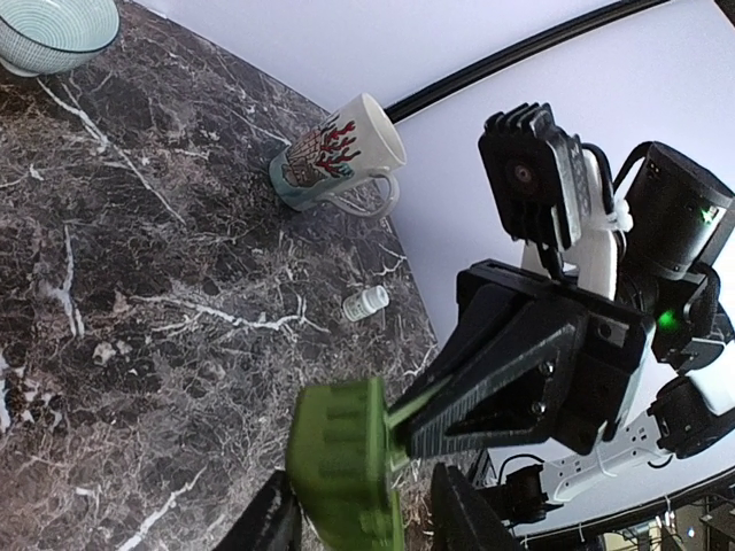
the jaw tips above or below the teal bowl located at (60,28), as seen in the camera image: below
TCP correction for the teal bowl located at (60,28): 0.229 m to the left, then 0.180 m up
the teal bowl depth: 0.197 m
